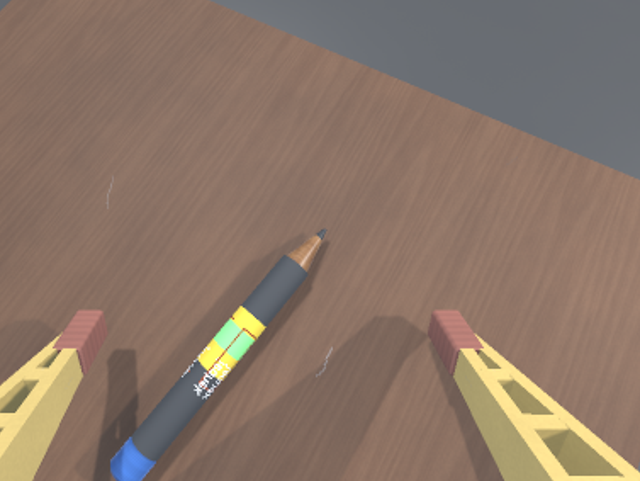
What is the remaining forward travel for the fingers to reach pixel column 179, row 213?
3.9 cm
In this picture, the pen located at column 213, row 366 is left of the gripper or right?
Left
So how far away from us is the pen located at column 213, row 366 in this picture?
11.9 cm
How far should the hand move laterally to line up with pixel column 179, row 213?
3.3 cm to the left
